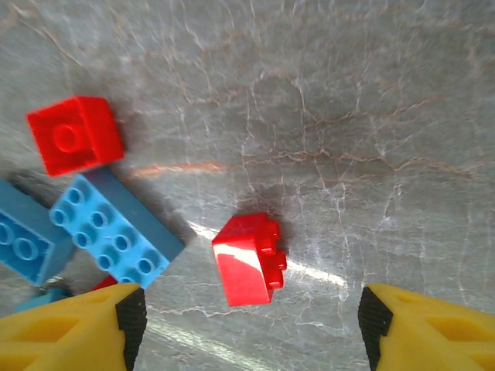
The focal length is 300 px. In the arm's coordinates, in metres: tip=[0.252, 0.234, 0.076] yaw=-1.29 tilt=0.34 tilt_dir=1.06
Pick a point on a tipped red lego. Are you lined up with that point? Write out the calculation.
Tipped red lego: at (249, 259)
Spot straight below the gripper: (272, 248)
Error right in the image ≈ -0.009 m
Error up in the image ≈ -0.003 m
Image right, in the arm's axes = (cos(yaw), sin(yaw)) = (cos(-1.29), sin(-1.29)) = (0.277, -0.961)
Image up, in the arm's axes = (-sin(yaw), cos(yaw)) = (0.961, 0.277)
Move = error right * image right + error up * image up = -0.009 * (0.277, -0.961) + (-0.003) * (0.961, 0.277) = (-0.005, 0.008) m
New position = tip + move = (0.252, 0.234) + (-0.005, 0.008) = (0.247, 0.242) m
Length of the move = sqrt((-0.005)^2 + 0.008^2) = 0.009 m
Lined up (within 0.02 m)? 0.009 < 0.02, so yes
